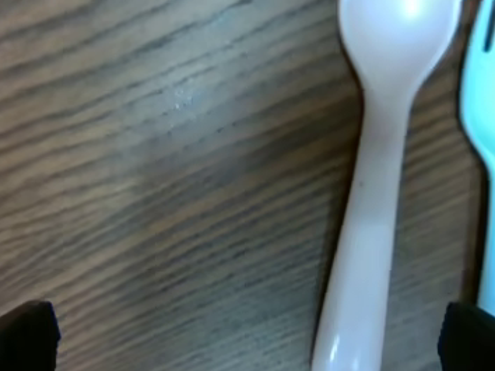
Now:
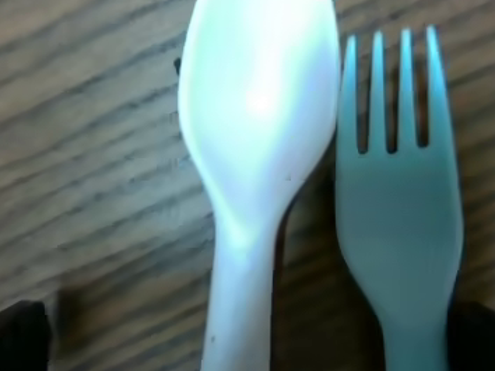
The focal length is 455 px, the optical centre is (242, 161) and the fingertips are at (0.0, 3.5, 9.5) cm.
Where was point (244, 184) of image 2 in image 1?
[392, 70]
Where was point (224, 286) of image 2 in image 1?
[372, 147]
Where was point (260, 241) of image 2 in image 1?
[400, 113]
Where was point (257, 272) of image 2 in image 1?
[397, 136]
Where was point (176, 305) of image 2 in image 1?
[318, 168]
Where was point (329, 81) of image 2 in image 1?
out of view
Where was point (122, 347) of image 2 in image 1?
[278, 198]
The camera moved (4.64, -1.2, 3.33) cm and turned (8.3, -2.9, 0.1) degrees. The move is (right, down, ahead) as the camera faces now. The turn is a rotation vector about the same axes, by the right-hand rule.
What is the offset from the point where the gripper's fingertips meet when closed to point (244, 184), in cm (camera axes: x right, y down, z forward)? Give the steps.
Same point in image 1: (392, 70)
Lens distortion: small
With the camera's turn undone = (392, 70) rotated by (-8.3, 2.9, -0.1) degrees = (415, 136)
Disparity in x = 415 − 244 = 171 px
Pixels from centre = 415 − 242 = 173 px
Depth = (focal length × move right − pixels from centre × move ahead) / disparity = (455 × 4.64 − 173 × 3.33) / 171 = (2111.2 − 576.09) / 171 = 1535.11 / 171 = 9.0 cm
Right of the camera = (x − centre x) × depth / focal length = (244 − 242) × 9.0 / 455 = 0.0 cm
Down from the camera = (y − centre y) × depth / focal length = (184 − 161) × 9.0 / 455 = 0.5 cm
Offset = (right, down, depth) − fingertips = (0.0, 0.5, 9.0) − (0.0, 3.5, 9.5) = (0.0, -3.0, -0.5) cm
Would closing now pinch that exact spot? no
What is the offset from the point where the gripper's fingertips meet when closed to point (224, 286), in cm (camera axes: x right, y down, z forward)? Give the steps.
Same point in image 1: (372, 147)
Lens distortion: small
With the camera's turn undone = (372, 147) rotated by (-8.3, 2.9, -0.1) degrees = (398, 213)
Disparity in x = 398 − 224 = 174 px
Pixels from centre = 398 − 242 = 156 px
Depth = (focal length × move right − pixels from centre × move ahead) / disparity = (455 × 4.64 − 156 × 3.33) / 174 = (2111.2 − 519.48) / 174 = 1591.72 / 174 = 9.1 cm
Right of the camera = (x − centre x) × depth / focal length = (224 − 242) × 9.1 / 455 = -0.4 cm
Down from the camera = (y − centre y) × depth / focal length = (286 − 161) × 9.1 / 455 = 2.5 cm
Offset = (right, down, depth) − fingertips = (-0.4, 2.5, 9.1) − (0.0, 3.5, 9.5) = (-0.4, -1.0, -0.4) cm
Would closing now pinch that exact spot? maybe
